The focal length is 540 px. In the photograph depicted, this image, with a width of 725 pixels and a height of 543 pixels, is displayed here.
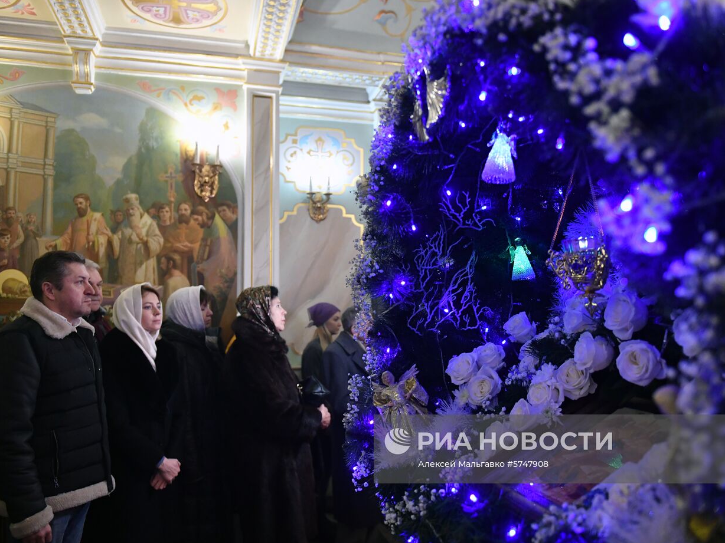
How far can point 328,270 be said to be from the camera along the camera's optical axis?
18.7 feet

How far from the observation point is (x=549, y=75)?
3.65 feet

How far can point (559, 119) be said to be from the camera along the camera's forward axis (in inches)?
42.6

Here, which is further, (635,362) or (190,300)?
(190,300)

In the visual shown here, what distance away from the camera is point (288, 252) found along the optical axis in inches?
223

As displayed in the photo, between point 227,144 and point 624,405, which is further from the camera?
point 227,144

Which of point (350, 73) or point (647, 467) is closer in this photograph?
point (647, 467)

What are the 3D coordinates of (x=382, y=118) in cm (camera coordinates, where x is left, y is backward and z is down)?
(-7, -191, -55)

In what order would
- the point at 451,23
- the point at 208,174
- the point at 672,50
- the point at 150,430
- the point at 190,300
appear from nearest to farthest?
the point at 672,50
the point at 451,23
the point at 150,430
the point at 190,300
the point at 208,174

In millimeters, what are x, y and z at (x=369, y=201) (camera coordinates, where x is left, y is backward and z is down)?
(-26, -2005, -261)

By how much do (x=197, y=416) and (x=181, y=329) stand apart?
1.72 ft

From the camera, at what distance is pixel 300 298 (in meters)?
5.60

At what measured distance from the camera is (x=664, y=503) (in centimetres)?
94

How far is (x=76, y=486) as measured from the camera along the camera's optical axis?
87.3 inches

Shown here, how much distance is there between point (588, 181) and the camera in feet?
5.85

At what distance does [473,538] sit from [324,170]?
189 inches

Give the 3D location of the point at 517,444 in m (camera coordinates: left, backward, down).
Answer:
(-0.48, -1.64, 0.53)

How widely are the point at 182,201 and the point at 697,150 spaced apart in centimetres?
450

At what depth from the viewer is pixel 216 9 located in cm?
442

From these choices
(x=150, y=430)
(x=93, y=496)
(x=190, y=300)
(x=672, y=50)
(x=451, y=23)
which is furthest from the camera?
(x=190, y=300)

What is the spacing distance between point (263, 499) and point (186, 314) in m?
1.17

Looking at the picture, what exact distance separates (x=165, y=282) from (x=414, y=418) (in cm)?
337

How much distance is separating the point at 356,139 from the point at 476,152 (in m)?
4.09
